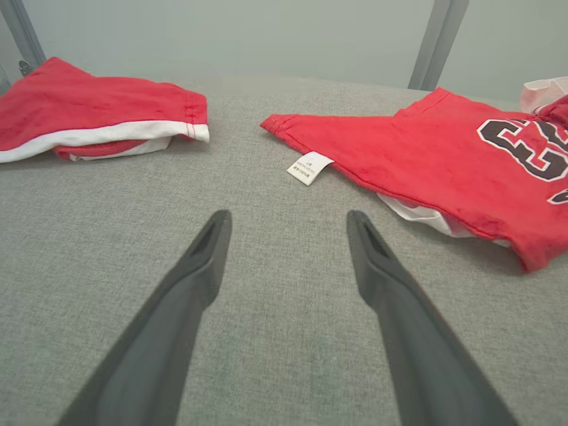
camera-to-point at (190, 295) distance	7.6 cm.
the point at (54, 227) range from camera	18.5 cm.
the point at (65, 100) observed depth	22.8 cm.
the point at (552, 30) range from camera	56.5 cm.
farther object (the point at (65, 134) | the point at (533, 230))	The point at (65, 134).
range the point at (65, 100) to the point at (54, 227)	11.5 cm.
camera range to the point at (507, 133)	23.8 cm.
